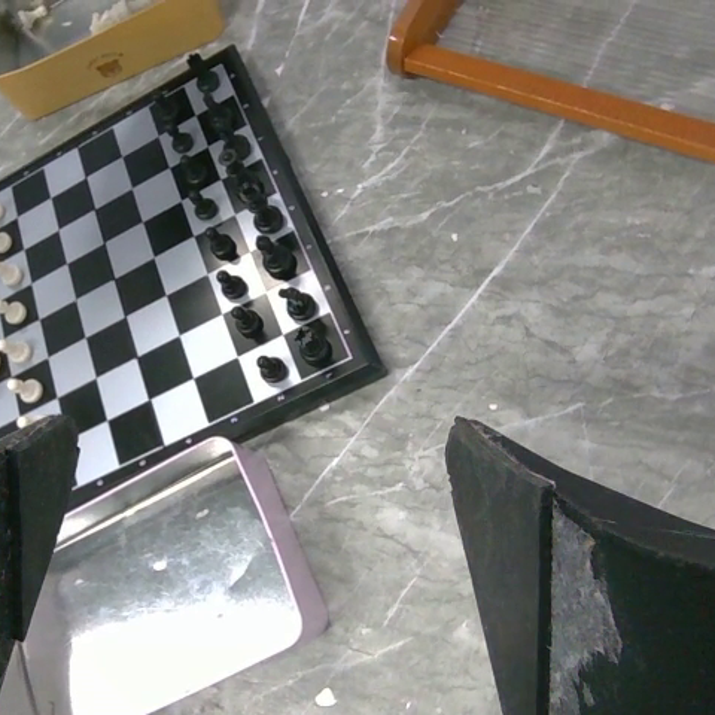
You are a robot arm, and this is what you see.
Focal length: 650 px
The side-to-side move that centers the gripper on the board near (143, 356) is 3.4 inches to the left.
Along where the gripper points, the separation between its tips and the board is 7.4 inches.
